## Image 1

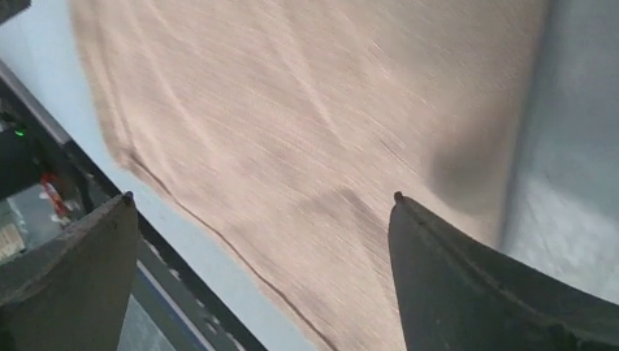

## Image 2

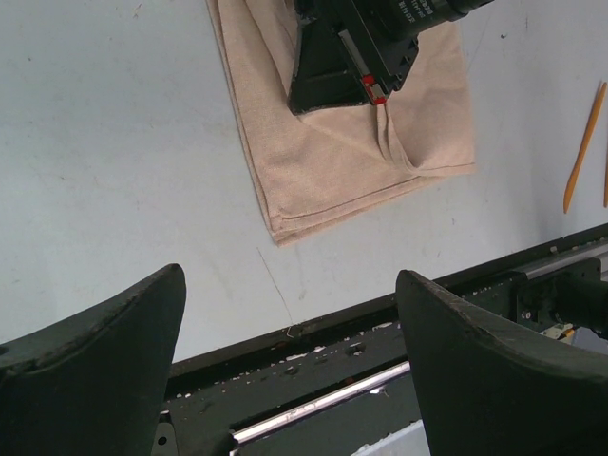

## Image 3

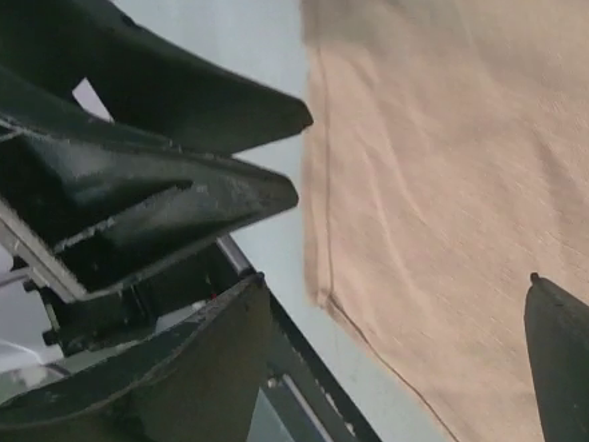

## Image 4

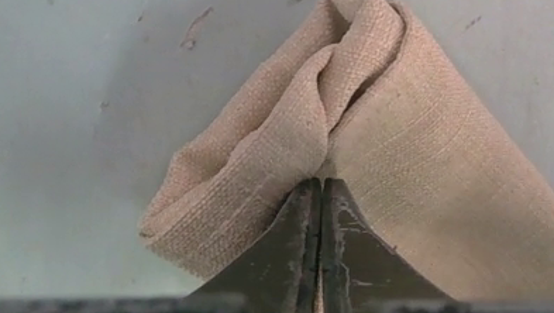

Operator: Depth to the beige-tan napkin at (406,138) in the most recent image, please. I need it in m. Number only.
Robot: 0.150
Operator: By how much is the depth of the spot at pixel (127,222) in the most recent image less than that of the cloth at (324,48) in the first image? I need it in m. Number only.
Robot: 0.035
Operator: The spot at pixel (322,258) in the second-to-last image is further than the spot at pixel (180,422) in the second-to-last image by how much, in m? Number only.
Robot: 0.291
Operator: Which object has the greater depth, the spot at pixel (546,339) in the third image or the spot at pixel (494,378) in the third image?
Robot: spot at pixel (494,378) in the third image
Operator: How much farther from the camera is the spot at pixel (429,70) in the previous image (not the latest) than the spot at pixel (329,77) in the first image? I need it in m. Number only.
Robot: 0.058
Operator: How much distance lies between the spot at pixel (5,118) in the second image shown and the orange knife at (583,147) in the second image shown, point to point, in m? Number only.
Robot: 0.642
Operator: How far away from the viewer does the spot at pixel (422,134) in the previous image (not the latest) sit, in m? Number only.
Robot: 0.252
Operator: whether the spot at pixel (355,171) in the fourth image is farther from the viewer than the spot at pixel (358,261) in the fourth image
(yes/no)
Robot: Yes
